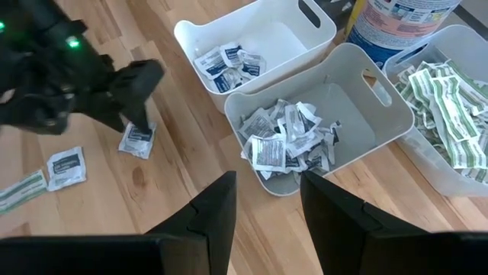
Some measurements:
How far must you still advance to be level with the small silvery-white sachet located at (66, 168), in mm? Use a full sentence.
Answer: For the fingertips to be even with the small silvery-white sachet located at (66, 168), the arm must advance 220 millimeters.
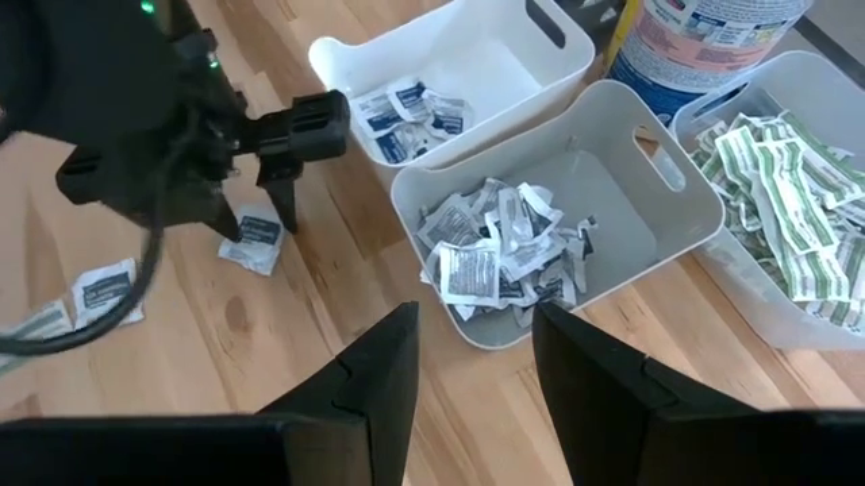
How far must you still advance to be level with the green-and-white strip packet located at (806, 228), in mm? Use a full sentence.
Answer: For the fingertips to be even with the green-and-white strip packet located at (806, 228), the arm must advance 197 millimeters.
